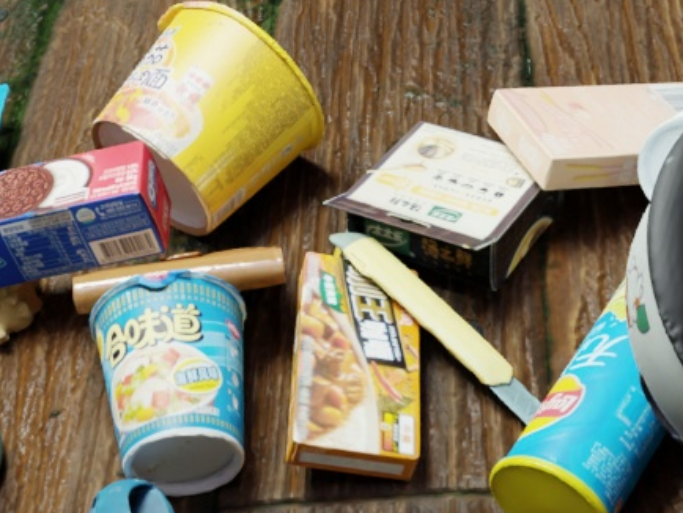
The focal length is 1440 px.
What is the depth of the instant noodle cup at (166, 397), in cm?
86.5
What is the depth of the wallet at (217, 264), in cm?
93.1
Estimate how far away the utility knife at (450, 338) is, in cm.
88.0
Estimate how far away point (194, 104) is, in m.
0.946
